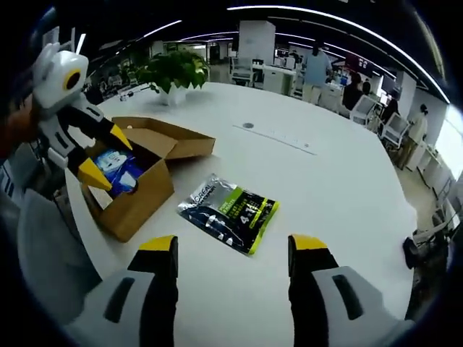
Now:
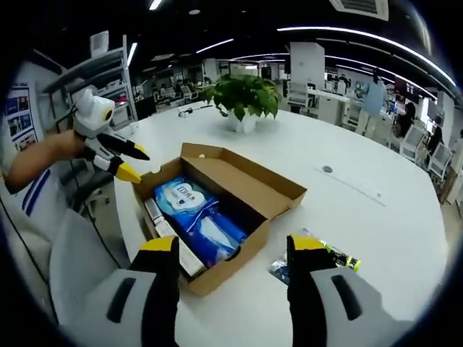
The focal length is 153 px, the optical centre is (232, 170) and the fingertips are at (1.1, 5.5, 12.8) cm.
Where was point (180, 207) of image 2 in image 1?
[108, 168]
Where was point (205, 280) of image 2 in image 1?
[115, 216]
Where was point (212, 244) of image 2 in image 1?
[125, 188]
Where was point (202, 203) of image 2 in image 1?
[123, 162]
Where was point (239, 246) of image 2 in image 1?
[137, 180]
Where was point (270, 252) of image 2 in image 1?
[179, 196]
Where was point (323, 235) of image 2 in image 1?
[234, 179]
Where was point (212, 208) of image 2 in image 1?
[130, 163]
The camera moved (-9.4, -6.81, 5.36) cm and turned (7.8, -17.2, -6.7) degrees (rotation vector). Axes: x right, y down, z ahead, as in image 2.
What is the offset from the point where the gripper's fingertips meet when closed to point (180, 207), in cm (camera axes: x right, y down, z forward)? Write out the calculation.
In image 1: (108, 168)
Lens distortion: too large to triangulate
Depth by eye ~ 30.8 cm
Right of the camera ~ -11.1 cm
Down from the camera ~ 7.8 cm
From the fingertips = (right, down, depth) - fingertips = (-11.1, 7.8, 30.8) - (1.1, 5.5, 12.8) = (-12.2, 2.3, 18.0) cm
Between the fingers? no
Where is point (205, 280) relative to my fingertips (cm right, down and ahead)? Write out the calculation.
In image 1: (115, 216)
Lens distortion: too large to triangulate
Depth by eye ~ 15.7 cm
Right of the camera ~ -3.5 cm
Down from the camera ~ 14.2 cm
From the fingertips = (right, down, depth) - fingertips = (-3.5, 14.2, 15.7) - (1.1, 5.5, 12.8) = (-4.6, 8.7, 2.9) cm
Between the fingers? no
